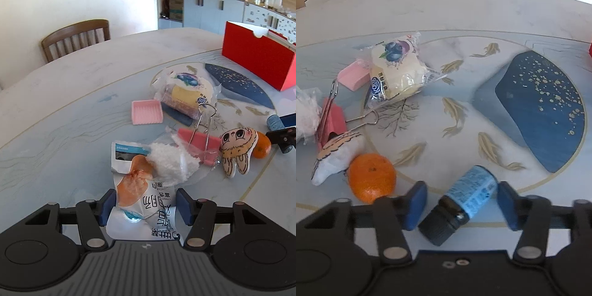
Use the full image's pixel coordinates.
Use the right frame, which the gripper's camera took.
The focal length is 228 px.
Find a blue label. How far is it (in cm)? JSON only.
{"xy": [462, 204], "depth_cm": 12.4}
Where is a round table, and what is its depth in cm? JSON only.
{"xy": [498, 6], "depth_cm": 40.9}
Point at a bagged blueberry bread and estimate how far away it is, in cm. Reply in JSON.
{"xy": [395, 69], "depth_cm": 19.9}
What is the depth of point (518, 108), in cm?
22.3
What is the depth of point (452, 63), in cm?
27.2
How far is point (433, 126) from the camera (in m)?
0.21
